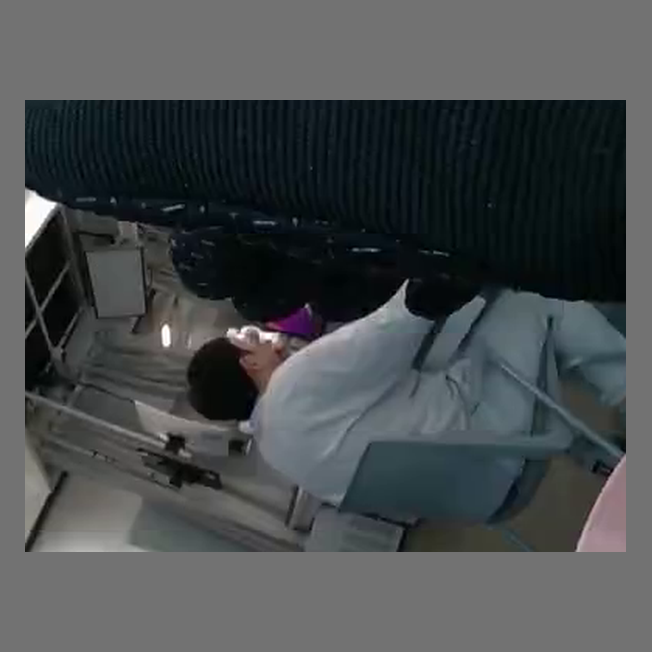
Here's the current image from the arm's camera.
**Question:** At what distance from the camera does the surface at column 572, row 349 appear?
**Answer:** 1.099 m

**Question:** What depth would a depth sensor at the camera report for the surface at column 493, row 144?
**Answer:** 0.082 m

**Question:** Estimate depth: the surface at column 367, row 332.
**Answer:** 1.014 m

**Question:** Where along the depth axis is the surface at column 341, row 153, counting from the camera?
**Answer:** 0.086 m

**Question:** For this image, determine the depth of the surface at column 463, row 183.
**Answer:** 0.084 m

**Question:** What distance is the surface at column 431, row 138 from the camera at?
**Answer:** 0.084 m

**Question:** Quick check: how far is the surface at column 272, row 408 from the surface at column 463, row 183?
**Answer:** 1.057 m

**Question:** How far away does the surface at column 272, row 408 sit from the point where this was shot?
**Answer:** 1.121 m

